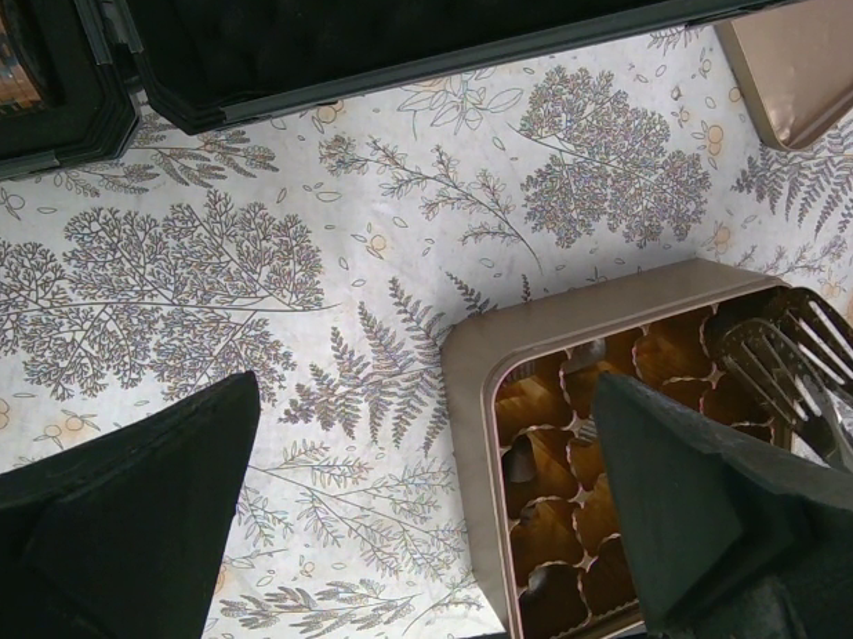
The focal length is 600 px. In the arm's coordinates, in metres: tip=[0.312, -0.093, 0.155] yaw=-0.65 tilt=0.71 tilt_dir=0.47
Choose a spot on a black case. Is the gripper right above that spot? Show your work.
Black case: pixel (341, 37)
Where the gripper would land: (325, 283)
Error right in the image ≈ -0.006 m, ignoring height (the point only appears right of the landing spot because of the viewpoint)
Error up in the image ≈ 0.092 m
Image right, in the arm's axes = (cos(yaw), sin(yaw)) = (cos(-0.65), sin(-0.65)) = (0.796, -0.605)
Image up, in the arm's axes = (-sin(yaw), cos(yaw)) = (0.605, 0.796)
Move = error right × image right + error up × image up = -0.006 × (0.796, -0.605) + 0.092 × (0.605, 0.796) = (0.051, 0.077) m
Goal = tip + move = (0.312, -0.093) + (0.051, 0.077) = (0.363, -0.016) m
Distance to move = √(0.051² + 0.077²) = 0.092 m
Lined up (within 0.02 m)? 0.092 ≥ 0.02, so no
